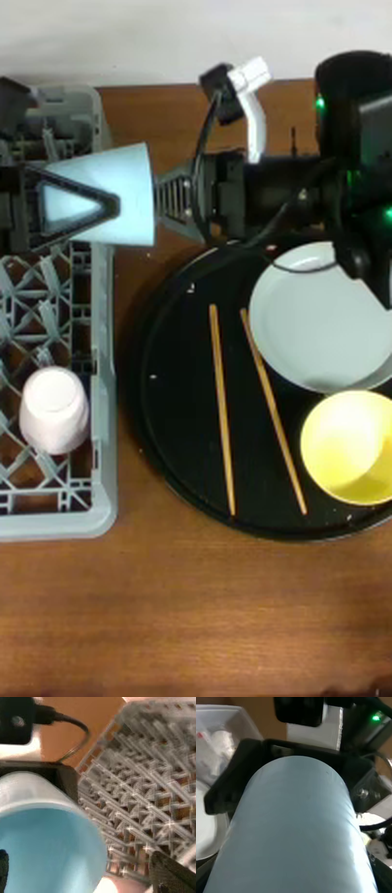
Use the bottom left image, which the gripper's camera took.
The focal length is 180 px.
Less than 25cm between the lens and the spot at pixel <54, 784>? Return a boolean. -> True
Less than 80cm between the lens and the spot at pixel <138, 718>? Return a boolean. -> True
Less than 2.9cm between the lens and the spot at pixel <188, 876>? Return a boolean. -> False
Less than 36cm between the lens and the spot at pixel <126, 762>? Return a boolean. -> False
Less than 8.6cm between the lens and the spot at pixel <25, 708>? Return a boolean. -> False
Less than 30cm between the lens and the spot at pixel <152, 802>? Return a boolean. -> False
